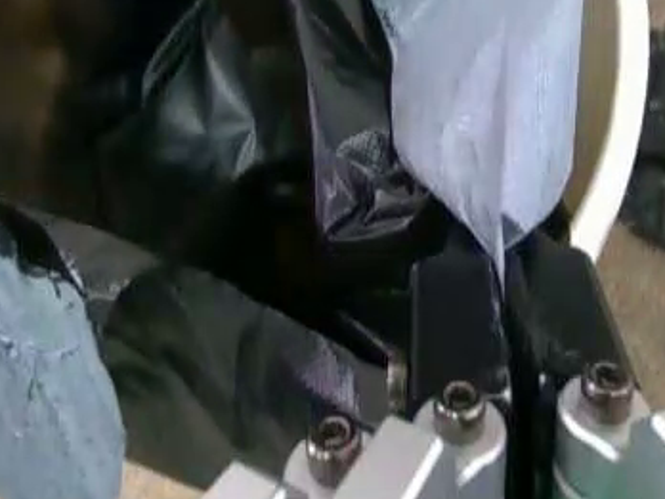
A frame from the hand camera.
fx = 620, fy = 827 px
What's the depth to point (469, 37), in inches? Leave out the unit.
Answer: 4.8
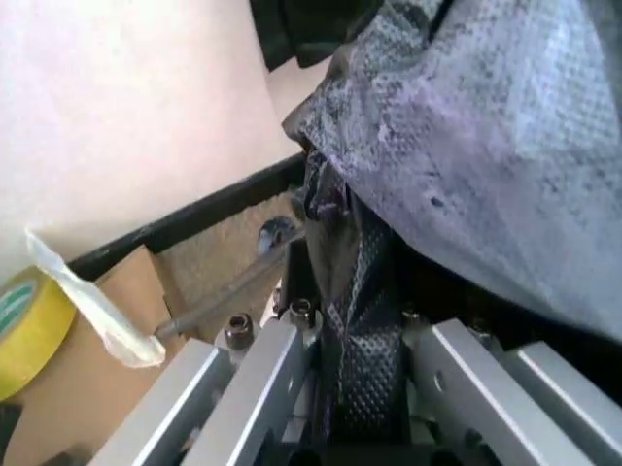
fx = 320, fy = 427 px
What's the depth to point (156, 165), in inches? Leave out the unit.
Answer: 15.0
